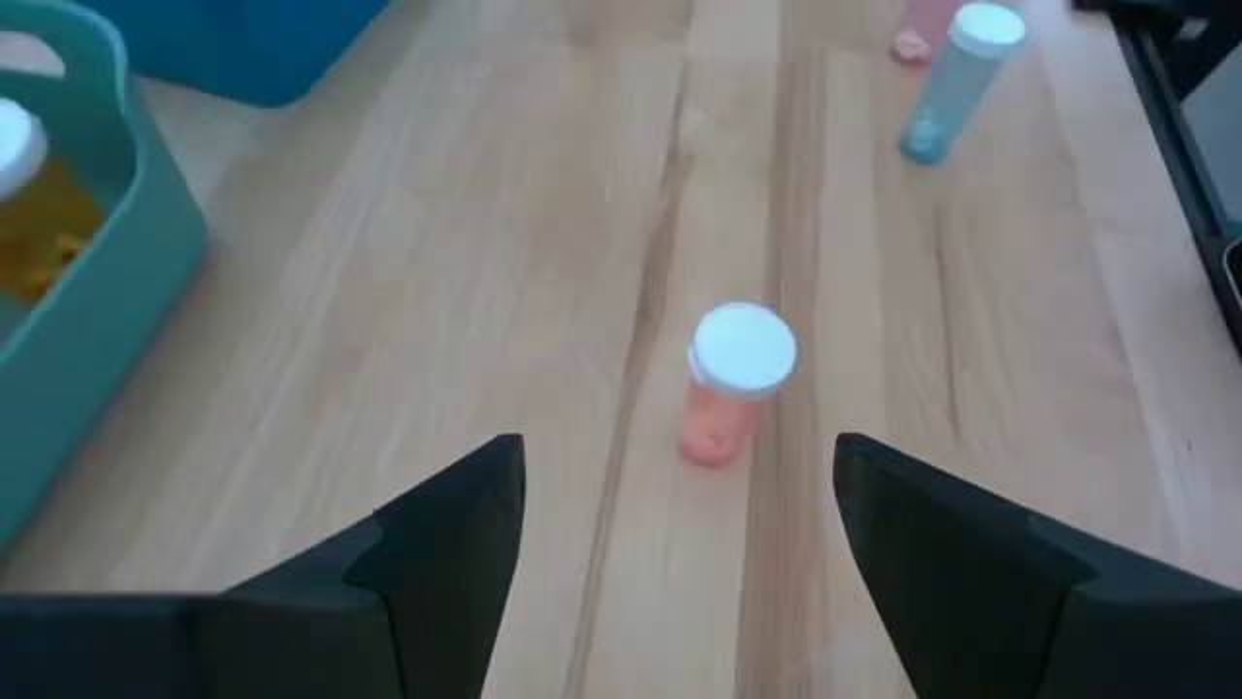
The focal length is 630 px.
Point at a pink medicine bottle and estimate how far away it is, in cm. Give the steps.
Pixel: (744, 348)
Edges: (689, 369), (767, 399)
Size in pixels = √((767 − 689)² + (399 − 369)²) = 84 px
Real size ≈ 2.1 cm
Distance from the camera = focal length × real size / size in pixels = 630 × 2.1 / 84 = 15.8 cm
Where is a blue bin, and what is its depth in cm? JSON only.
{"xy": [247, 49], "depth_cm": 26.1}
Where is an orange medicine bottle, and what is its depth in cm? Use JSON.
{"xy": [49, 210], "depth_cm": 19.2}
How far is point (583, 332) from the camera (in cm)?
23.4
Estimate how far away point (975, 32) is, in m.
0.24
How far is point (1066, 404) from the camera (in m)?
0.23
